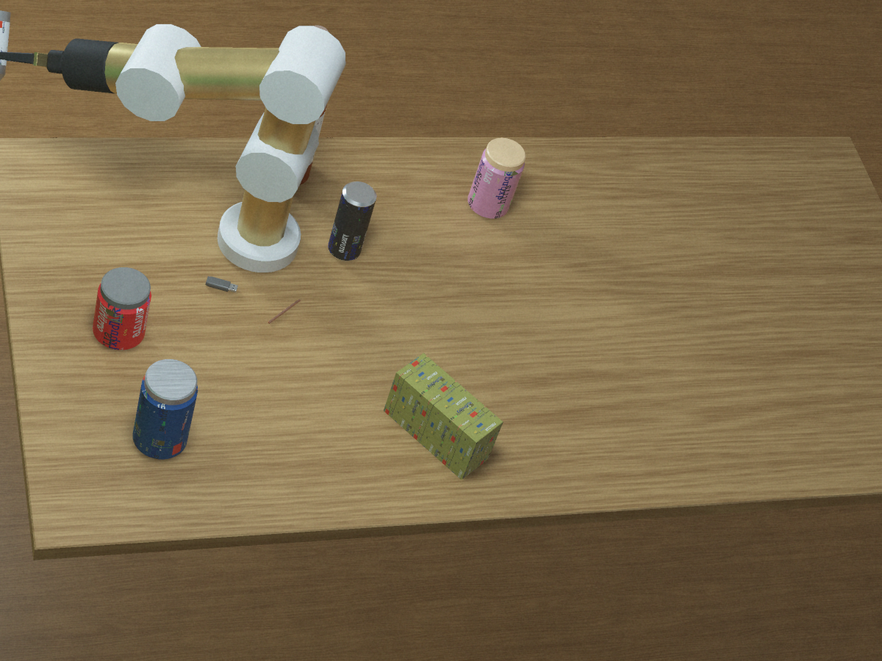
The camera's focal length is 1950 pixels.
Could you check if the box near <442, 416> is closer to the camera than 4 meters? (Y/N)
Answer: Y
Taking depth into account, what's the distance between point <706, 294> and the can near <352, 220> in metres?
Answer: Approximately 0.62 meters
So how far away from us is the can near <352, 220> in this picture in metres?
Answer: Approximately 3.00 meters
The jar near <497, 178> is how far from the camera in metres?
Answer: Approximately 3.13 meters
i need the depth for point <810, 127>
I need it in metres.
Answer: Approximately 4.91 meters
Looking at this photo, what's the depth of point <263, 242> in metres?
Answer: Approximately 3.00 meters
